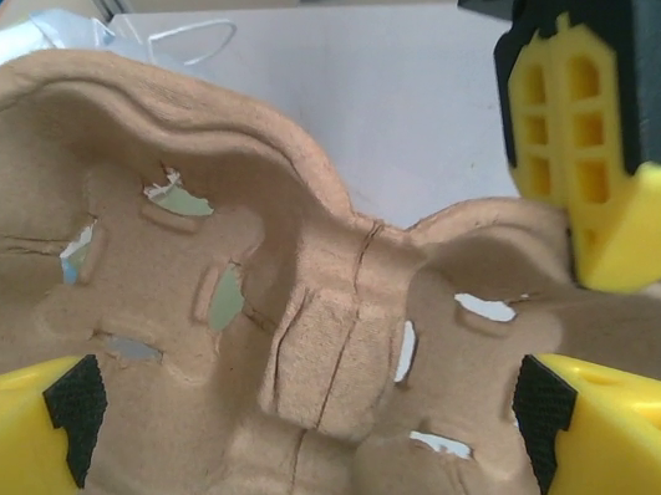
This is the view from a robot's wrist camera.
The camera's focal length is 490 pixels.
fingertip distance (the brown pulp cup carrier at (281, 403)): 2.0 cm.
